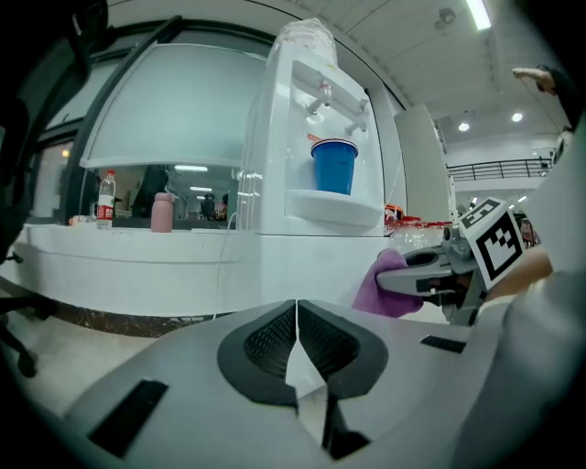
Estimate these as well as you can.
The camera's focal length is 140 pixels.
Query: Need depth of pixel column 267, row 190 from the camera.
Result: About 158 mm.
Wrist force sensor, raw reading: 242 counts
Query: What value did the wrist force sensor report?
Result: 242 counts
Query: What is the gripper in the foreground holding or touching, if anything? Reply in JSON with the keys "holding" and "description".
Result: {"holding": true, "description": "a thin, pointed white item, possibly paper or plastic, between the black fingers"}
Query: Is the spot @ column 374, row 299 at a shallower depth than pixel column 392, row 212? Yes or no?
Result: Yes.
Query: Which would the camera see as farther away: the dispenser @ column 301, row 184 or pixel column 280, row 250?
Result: The dispenser @ column 301, row 184.
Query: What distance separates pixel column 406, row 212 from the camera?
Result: About 1158 mm.
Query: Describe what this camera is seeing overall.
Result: A wide-angle view shows a bright indoor space with a white water dispenser in the middle and a window with a pale blind to its left. Bottles stand on the window ledge, and the dispenser has a blue container on it. A second gripper with black-and-white square markers is on the right, and the camera's own gripper is at the bottom.
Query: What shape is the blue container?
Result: It is a round cup or bucket shape that narrows towards the bottom.
